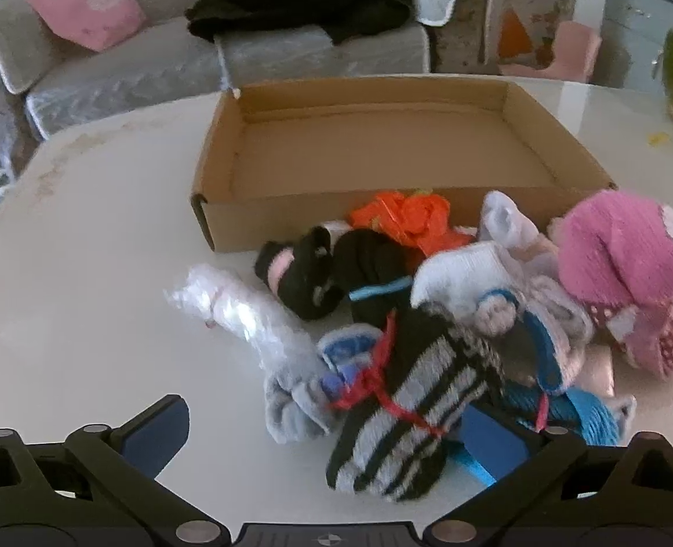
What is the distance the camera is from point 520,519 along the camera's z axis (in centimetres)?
5.8

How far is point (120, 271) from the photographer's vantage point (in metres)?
0.311

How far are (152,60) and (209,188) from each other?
1.004 m

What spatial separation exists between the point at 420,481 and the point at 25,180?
0.556 m

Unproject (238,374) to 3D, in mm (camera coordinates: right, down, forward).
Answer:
(-57, 58, 244)

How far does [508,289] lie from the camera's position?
191mm

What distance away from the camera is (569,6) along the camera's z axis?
4.196ft

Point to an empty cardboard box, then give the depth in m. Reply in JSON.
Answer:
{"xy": [225, 216], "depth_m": 0.302}

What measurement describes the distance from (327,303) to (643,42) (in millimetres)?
1505

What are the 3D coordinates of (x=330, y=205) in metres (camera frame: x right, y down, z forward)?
(-0.004, -0.048, 0.300)

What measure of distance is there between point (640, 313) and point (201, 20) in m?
1.243

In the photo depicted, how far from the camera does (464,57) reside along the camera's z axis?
3.977ft

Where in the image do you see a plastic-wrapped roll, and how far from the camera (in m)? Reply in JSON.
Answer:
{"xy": [243, 310], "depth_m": 0.232}

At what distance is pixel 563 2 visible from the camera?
1.266 m

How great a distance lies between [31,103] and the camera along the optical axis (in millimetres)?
983

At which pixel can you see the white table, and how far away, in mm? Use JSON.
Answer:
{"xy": [69, 286], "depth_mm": 301}

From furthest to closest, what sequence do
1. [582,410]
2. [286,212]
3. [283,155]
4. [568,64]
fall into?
[568,64]
[283,155]
[286,212]
[582,410]

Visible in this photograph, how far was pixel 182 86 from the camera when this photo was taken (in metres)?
1.083

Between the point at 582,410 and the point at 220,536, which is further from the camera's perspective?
the point at 582,410

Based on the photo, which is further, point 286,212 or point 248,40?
point 248,40
